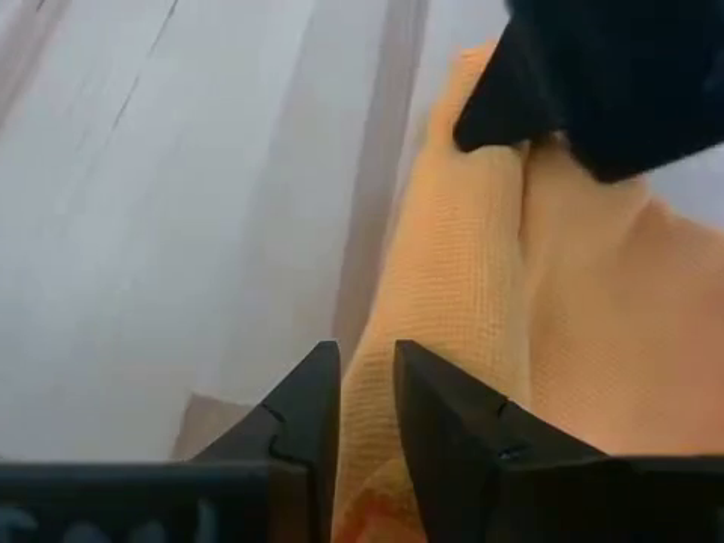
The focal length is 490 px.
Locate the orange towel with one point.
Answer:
(365,397)

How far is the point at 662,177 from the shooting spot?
19.7cm

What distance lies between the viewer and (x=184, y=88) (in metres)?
0.155

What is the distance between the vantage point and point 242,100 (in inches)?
6.25

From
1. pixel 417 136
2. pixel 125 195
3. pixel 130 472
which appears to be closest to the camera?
pixel 130 472

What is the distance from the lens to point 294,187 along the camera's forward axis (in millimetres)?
154

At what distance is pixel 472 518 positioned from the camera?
6.6 cm

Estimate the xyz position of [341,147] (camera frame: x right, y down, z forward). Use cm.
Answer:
(-0.7, -4.1, 16.3)

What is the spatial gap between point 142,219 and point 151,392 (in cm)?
5.0

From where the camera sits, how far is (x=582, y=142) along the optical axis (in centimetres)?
7.2

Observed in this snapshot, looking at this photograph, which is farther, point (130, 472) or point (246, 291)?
point (246, 291)

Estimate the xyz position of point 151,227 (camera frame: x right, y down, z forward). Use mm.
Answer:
(-62, -13, 138)

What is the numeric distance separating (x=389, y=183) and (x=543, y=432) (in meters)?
0.109

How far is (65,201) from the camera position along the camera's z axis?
0.134m

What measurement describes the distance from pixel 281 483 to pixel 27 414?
115mm

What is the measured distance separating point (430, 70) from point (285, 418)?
0.153 meters

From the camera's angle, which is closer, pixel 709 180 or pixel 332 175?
pixel 332 175

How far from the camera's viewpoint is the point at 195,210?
0.143 meters
